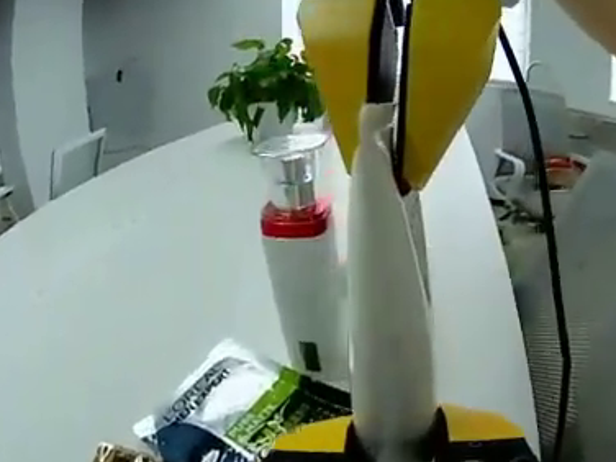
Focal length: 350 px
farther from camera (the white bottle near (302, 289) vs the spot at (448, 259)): The spot at (448, 259)
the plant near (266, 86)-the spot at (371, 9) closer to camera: The spot at (371, 9)
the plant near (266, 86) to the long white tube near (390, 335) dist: 96.4 centimeters
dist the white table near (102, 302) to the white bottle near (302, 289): 30.3 centimeters
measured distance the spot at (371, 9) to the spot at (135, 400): 29.2 centimeters
